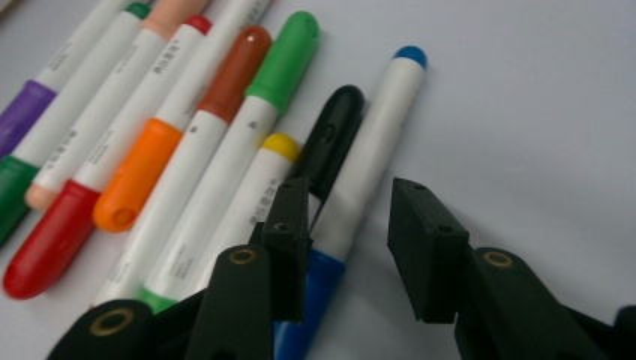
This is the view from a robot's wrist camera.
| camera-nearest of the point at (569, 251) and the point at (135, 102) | the point at (569, 251) |
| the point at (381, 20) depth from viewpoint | 15.1 centimetres |
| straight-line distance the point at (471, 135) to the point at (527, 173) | 2.5 centimetres |
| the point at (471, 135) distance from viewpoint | 13.0 centimetres |
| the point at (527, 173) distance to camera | 12.3 centimetres |
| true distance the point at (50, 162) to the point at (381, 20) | 15.7 centimetres |
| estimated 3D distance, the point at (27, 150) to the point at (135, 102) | 5.0 centimetres |
